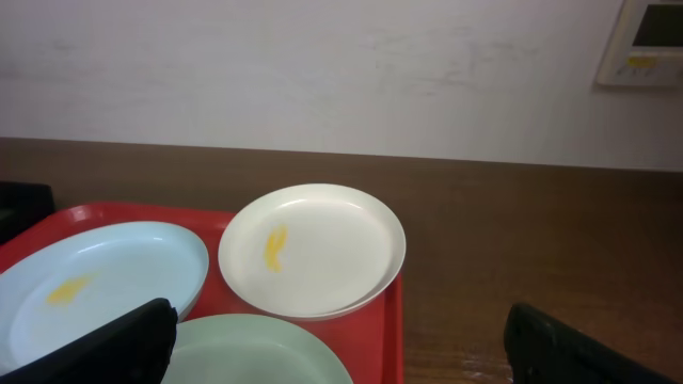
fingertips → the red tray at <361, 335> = 207 millimetres
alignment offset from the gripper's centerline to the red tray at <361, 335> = right 18 millimetres; down 155 millimetres
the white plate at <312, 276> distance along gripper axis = 200 millimetres
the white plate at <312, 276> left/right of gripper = left
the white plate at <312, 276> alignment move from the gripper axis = left 27 millimetres; down 145 millimetres
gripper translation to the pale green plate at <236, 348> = left 80 millimetres; down 151 millimetres; forward 120 millimetres
